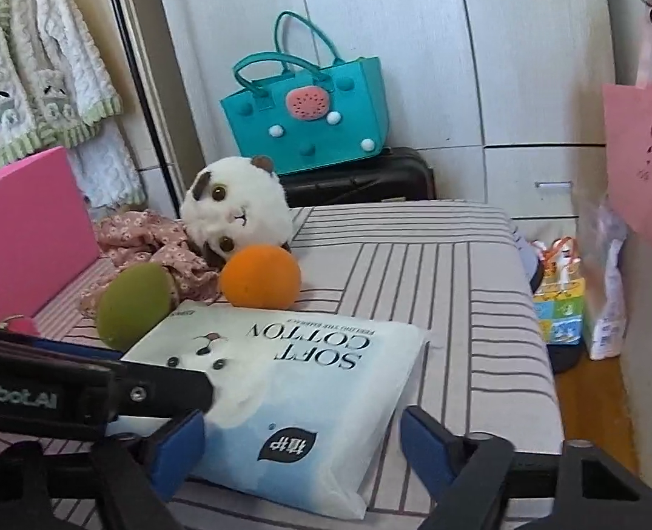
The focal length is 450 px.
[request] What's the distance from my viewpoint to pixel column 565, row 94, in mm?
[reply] I'd estimate 898 millimetres.
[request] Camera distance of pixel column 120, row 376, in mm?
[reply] It's 131 millimetres away.
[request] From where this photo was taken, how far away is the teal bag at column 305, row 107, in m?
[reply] Its depth is about 0.849 metres.
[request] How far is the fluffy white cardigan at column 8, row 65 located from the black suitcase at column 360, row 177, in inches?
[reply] Straight line: 36.6 inches.
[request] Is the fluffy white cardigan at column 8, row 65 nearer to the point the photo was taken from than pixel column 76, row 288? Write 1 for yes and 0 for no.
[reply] 0
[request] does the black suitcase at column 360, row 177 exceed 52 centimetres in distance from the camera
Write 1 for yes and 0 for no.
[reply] 1
